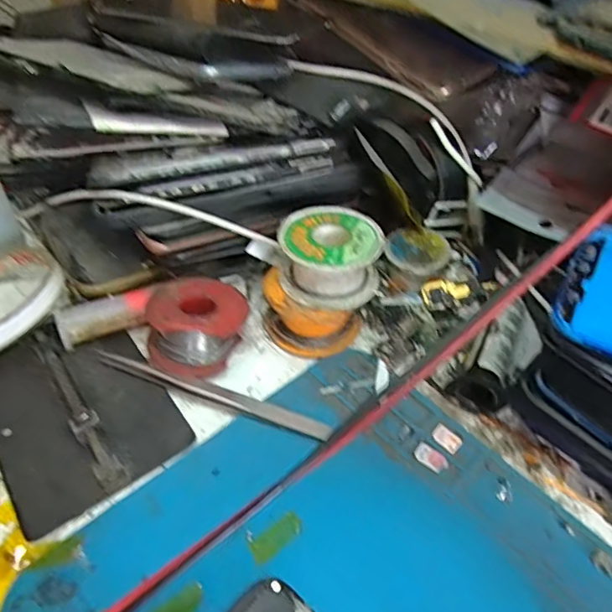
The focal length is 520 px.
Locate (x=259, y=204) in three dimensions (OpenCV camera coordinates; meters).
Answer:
(-0.028, -0.060, 0.308)

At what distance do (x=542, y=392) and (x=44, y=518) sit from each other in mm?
220

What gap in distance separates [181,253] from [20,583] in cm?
17.0

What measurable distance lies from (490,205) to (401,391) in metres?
0.165

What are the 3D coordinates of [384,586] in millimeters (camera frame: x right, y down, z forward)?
(31, 112, 206)

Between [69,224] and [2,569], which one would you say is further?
[69,224]

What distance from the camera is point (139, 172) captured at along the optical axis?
0.289 m

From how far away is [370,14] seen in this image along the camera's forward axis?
0.335m

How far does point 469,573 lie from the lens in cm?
20.8

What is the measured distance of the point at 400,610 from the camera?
0.656ft

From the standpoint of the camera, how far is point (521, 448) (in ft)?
0.804

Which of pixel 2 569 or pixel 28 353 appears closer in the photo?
pixel 2 569

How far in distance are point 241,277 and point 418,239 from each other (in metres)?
0.112

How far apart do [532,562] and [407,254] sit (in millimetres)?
172

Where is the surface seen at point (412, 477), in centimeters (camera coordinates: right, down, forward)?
(4.8, 7.8, 23.4)

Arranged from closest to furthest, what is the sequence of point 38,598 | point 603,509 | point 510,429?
point 38,598 → point 603,509 → point 510,429

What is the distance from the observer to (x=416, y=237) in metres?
0.320

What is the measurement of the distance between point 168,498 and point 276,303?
10.6 cm

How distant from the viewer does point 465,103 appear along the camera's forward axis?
35.2 cm

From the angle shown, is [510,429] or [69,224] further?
[69,224]

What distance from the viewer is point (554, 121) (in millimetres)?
349

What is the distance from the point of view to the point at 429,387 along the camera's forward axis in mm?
270

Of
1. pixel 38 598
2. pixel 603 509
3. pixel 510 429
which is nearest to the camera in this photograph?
pixel 38 598
